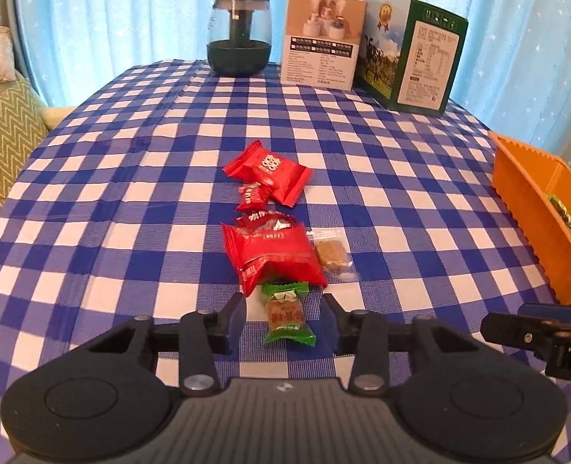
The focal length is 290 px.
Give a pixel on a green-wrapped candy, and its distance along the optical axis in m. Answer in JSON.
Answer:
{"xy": [287, 314], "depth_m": 0.167}

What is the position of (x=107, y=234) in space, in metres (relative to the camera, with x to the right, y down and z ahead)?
(-0.146, 0.002, 0.207)

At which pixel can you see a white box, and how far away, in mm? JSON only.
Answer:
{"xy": [323, 39], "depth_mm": 418}

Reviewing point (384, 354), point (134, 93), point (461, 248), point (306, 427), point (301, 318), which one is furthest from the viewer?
point (134, 93)

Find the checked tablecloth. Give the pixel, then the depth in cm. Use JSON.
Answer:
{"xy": [136, 177], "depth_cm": 25.8}

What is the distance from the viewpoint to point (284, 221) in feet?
0.701

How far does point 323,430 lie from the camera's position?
0.151 feet

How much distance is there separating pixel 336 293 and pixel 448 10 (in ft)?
2.539

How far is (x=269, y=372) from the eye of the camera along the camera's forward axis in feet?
0.506

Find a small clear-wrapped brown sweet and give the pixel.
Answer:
(331, 252)

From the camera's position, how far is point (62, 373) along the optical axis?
0.166ft

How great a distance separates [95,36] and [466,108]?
4.146ft

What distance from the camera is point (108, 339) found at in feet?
0.243

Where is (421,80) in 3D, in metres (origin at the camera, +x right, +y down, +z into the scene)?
(0.229, -0.253, 0.402)

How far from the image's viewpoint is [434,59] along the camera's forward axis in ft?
1.225

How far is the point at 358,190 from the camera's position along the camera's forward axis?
10.90 inches

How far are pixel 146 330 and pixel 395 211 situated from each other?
23.8 cm

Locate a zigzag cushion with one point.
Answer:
(4, 134)

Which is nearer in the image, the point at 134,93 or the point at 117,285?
the point at 117,285

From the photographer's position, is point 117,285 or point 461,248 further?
point 461,248

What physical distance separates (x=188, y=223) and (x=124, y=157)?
0.134m

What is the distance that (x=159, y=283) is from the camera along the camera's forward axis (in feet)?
0.609

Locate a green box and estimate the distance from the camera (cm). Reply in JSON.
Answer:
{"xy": [417, 54], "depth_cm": 36.8}
